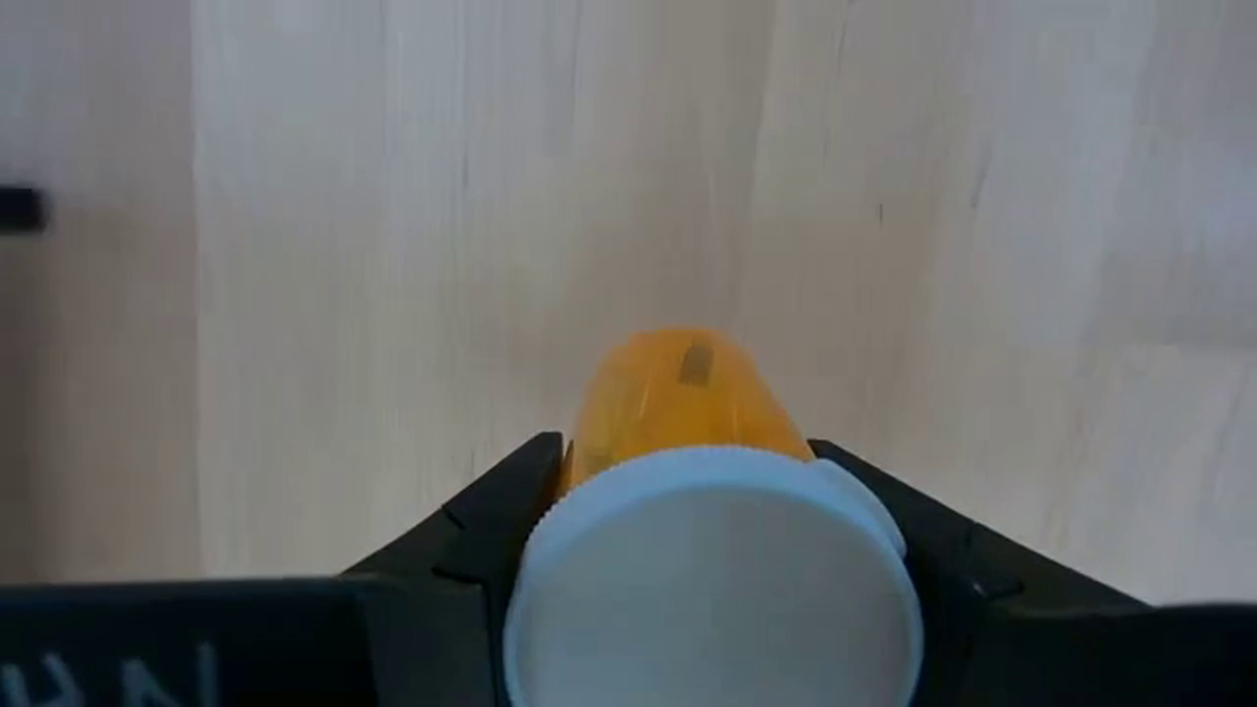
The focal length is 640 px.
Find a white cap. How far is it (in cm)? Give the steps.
Position in the image: (713, 586)
Opposite edges: (517, 577), (908, 577)
Apparent size = 908 - 517 = 391 px
True size ≈ 3.8 cm
Distance from the camera = focal length · true size / apparent size = 640 · 3.8 / 391 = 6.2 cm
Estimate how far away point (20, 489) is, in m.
0.174
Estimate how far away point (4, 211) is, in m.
0.155
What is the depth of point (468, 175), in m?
0.161
